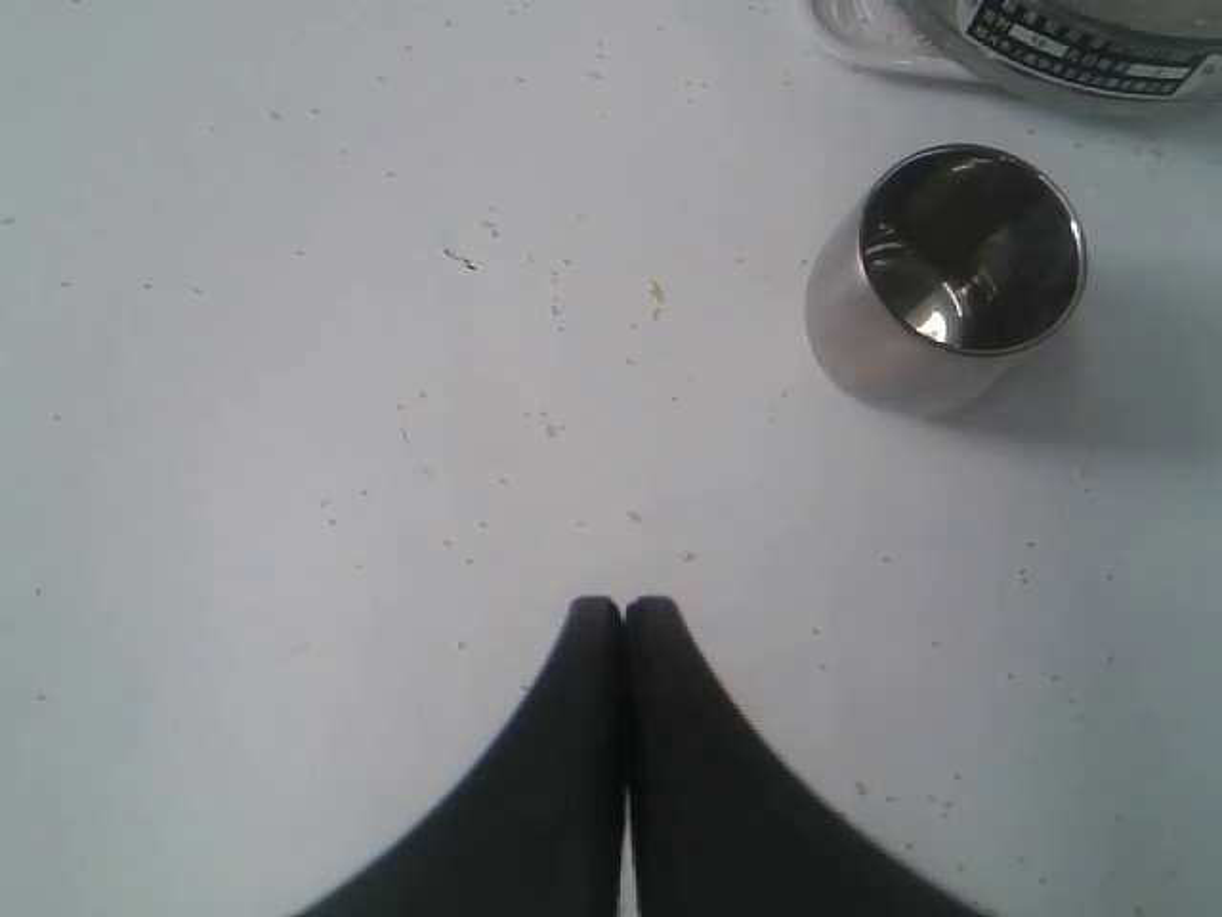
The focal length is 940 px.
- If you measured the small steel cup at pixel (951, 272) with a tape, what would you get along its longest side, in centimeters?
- 8.9 cm
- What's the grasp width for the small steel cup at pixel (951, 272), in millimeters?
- 63 mm
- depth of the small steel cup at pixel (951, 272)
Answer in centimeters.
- 33.0 cm
